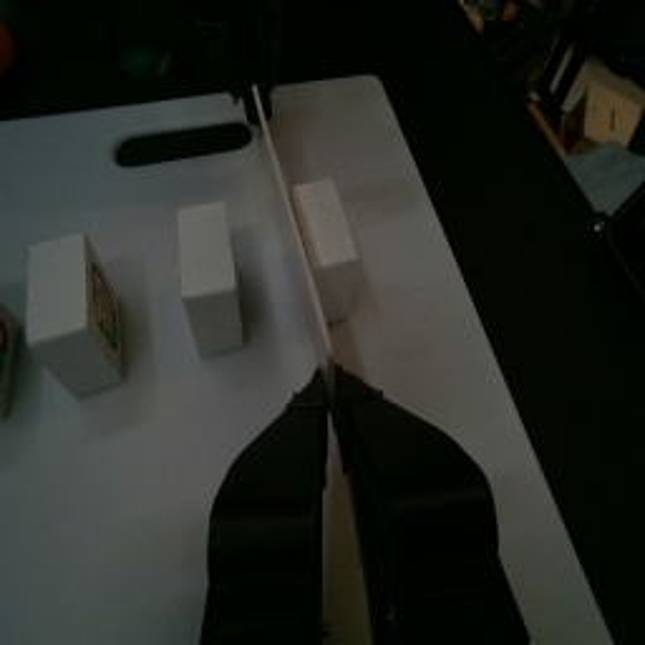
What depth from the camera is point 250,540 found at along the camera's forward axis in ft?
0.23
